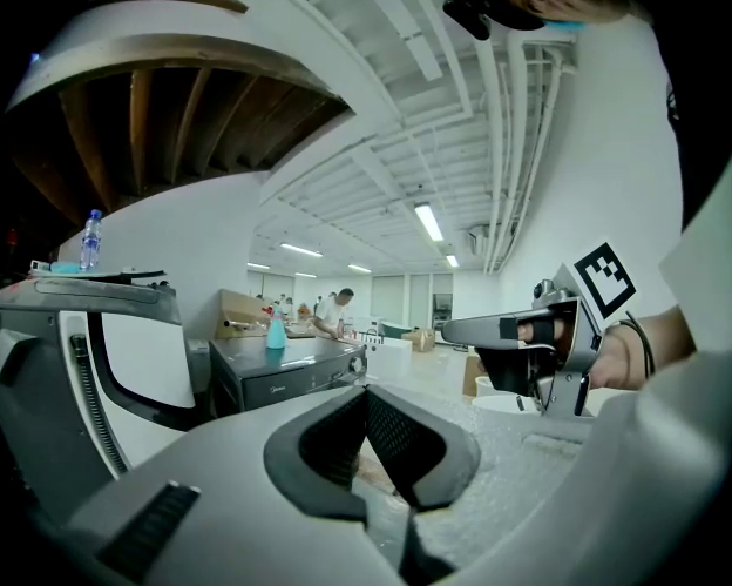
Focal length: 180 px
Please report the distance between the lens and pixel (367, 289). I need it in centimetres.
About 599.5 centimetres
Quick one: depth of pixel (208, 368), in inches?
About 37.5 inches
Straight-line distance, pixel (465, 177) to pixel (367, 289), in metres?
About 4.562 metres
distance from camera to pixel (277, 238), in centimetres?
About 422.8 centimetres
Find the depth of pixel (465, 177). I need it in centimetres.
About 176.9 centimetres
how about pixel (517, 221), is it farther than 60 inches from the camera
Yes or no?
Yes
